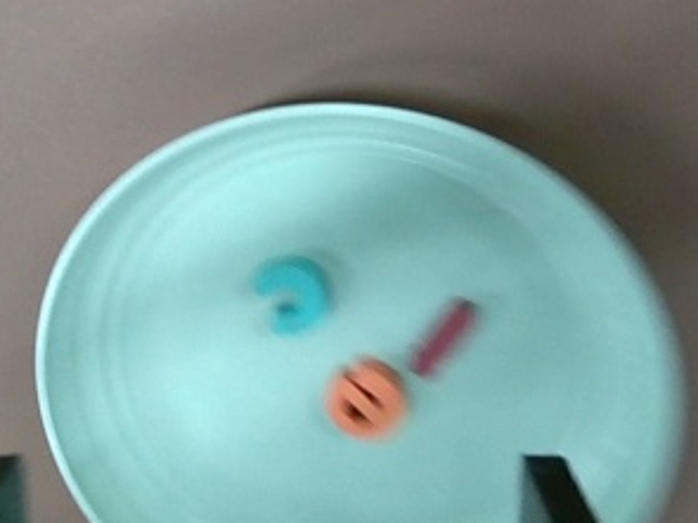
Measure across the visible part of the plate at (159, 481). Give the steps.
True size ≈ 20.0 cm
Opposite edges: (39, 385), (682, 385)
Size in pixels = 682 - 39 = 643 px
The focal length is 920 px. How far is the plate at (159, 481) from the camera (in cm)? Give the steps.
Distance = focal length · true size / size in pixels = 920 · 20.0 / 643 = 28.6 cm
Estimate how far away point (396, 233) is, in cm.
28.5
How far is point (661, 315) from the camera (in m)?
0.29
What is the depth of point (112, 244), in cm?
28.6
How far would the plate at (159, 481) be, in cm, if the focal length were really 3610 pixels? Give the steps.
Distance = focal length · true size / size in pixels = 3610 · 20.0 / 643 = 112.3 cm
